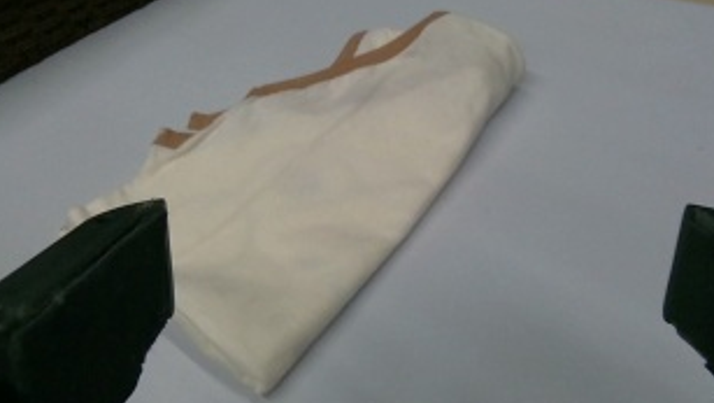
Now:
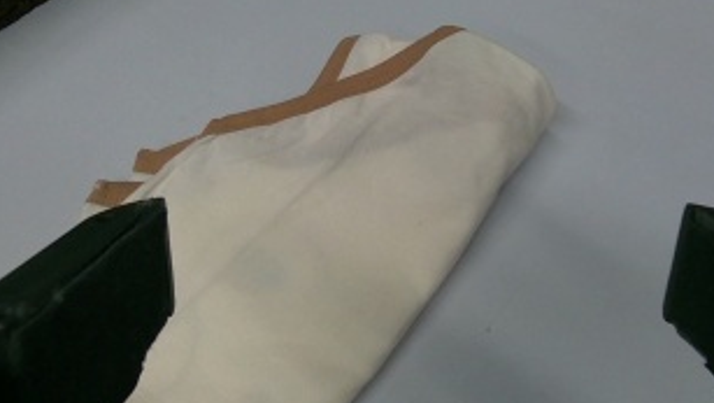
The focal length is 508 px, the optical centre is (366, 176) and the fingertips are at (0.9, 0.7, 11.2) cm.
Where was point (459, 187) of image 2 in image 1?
[455, 113]
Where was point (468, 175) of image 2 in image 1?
[462, 105]
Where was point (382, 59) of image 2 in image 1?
[387, 41]
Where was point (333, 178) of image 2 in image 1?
[356, 117]
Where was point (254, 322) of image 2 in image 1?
[299, 213]
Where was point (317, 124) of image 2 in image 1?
[339, 85]
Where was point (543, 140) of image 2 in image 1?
[515, 93]
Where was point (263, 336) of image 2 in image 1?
[307, 222]
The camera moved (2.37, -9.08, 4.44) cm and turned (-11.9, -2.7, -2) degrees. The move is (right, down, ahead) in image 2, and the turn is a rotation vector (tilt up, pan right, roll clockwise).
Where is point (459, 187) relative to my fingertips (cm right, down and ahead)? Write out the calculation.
Same point in image 1: (455, 113)
Lens distortion: small
With the camera's turn undone = (455, 113) rotated by (11.9, 2.7, 2) degrees = (489, 4)
Parallax in y = 4 - 187 = -183 px
Pixels from centre = 4 - 176 = -172 px
Depth = (focal length × move down - pixels from centre × move ahead) / parallax = (508 × (-9.08) - (-172) × 4.44) / (-183) = (-4612.64 - (-763.68)) / (-183) = -3848.96 / (-183) = 21.0 cm
Right of the camera = (x - centre x) × depth / focal length = (459 - 366) × 21.0 / 508 = 3.8 cm
Down from the camera = (y - centre y) × depth / focal length = (187 - 176) × 21.0 / 508 = 0.5 cm
From the fingertips = (right, down, depth) - fingertips = (3.8, 0.5, 21.0) - (0.9, 0.7, 11.2) = (2.9, -0.2, 9.8) cm
Is that point where the fingertips would close? no
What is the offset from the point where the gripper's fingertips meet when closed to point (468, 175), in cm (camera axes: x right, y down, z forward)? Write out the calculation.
Same point in image 1: (462, 105)
Lens distortion: small
With the camera's turn undone = (462, 105) rotated by (11.9, 2.7, 2) degrees = (497, -5)
Parallax in y = -5 - 175 = -180 px
Pixels from centre = -5 - 176 = -181 px
Depth = (focal length × move down - pixels from centre × move ahead) / parallax = (508 × (-9.08) - (-181) × 4.44) / (-180) = (-4612.64 - (-803.64)) / (-180) = -3809 / (-180) = 21.2 cm
Right of the camera = (x - centre x) × depth / focal length = (468 - 366) × 21.2 / 508 = 4.3 cm
Down from the camera = (y - centre y) × depth / focal length = (175 - 176) × 21.2 / 508 = 0.0 cm
From the fingertips = (right, down, depth) - fingertips = (4.3, 0.0, 21.2) - (0.9, 0.7, 11.2) = (3.4, -0.7, 10.0) cm
Is that point where the fingertips would close? no
